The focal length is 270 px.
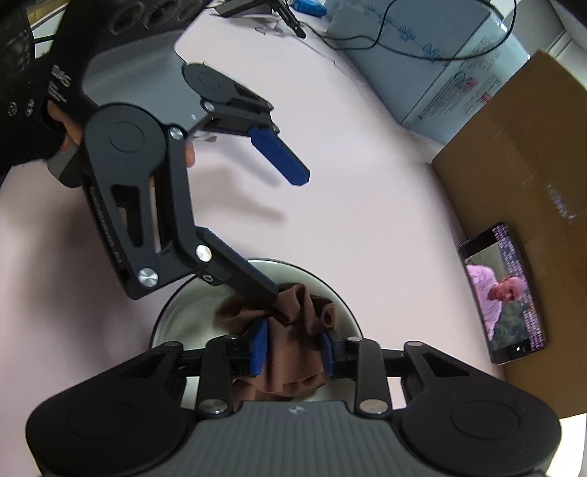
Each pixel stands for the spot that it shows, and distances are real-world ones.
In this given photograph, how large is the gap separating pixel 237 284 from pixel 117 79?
0.402 feet

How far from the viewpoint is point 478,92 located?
0.32 meters

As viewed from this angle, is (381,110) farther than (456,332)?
Yes

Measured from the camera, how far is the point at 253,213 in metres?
0.23

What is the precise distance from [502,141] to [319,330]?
344mm

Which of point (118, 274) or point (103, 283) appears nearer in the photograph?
point (118, 274)

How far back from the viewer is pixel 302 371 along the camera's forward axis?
0.14m

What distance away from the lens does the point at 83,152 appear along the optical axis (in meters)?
0.08

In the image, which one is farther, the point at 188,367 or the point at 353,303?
the point at 353,303

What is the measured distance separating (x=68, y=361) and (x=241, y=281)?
137 mm

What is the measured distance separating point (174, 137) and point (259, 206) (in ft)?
0.40

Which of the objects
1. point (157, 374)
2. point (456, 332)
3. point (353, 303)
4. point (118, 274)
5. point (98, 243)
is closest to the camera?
point (157, 374)

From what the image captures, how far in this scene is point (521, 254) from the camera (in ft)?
0.82

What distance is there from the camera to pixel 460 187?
0.34 meters

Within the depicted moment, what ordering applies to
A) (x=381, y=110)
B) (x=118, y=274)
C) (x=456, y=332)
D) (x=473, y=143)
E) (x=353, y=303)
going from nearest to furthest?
1. (x=118, y=274)
2. (x=353, y=303)
3. (x=456, y=332)
4. (x=473, y=143)
5. (x=381, y=110)

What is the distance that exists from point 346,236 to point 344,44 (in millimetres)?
564

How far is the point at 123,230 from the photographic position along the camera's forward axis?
0.09 m

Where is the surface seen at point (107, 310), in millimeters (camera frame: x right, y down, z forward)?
(-126, 34, 152)

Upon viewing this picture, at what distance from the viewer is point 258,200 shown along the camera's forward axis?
0.23 meters

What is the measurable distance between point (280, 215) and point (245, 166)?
0.202 feet

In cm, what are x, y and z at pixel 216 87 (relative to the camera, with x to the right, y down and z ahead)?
(-5.2, -11.5, 15.0)

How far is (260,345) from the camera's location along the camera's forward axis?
0.359ft

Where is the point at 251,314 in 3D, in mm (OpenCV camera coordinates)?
(-22, 28, 137)
